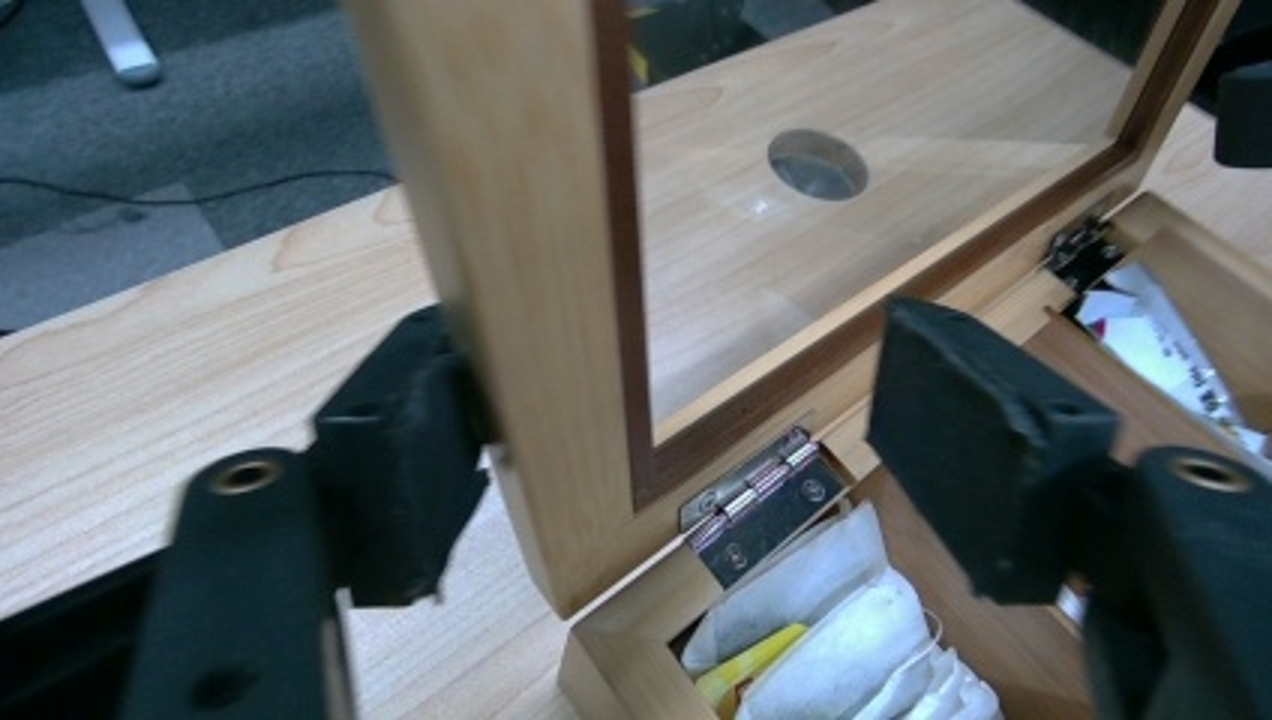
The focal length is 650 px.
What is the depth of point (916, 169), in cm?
32.2
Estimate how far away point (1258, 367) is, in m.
0.202
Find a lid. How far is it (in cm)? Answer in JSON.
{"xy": [676, 232], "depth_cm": 27.7}
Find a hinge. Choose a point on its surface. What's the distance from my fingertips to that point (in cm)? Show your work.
Where the fingertips would meet: pixel (693, 371), depth ≈ 11.2 cm
Hinge: pixel (745, 517), depth ≈ 13.2 cm
Forward = object depth − fingertip depth = 13.2 − 11.2 = 2.0 cm
Right of the fingertips ≈ 1.2 cm
Down from the fingertips ≈ 3.0 cm
Total distance = √(forward² + right² + down²) = √(2.0² + 1.2² + 3.0²) = 3.8 cm
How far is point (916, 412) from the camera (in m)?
0.077
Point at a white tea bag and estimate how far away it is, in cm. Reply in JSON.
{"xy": [835, 559], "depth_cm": 15.1}
